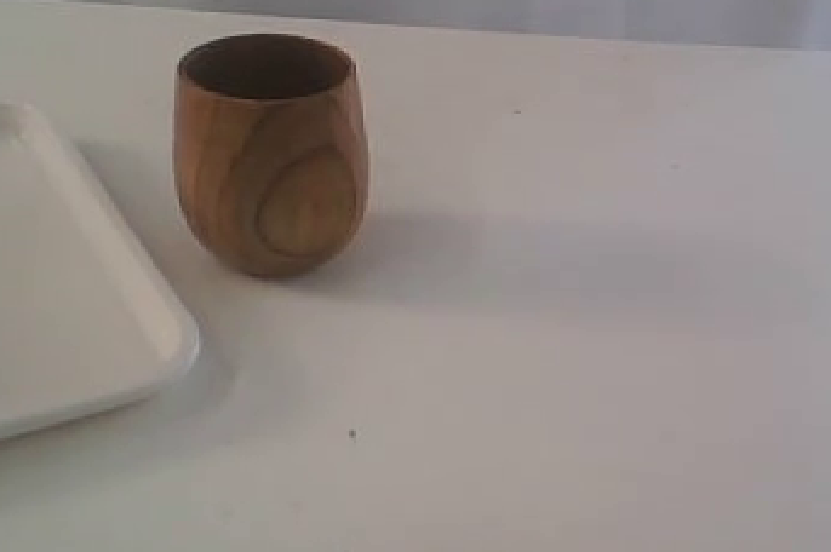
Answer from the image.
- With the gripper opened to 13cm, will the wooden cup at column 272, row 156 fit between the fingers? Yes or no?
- yes
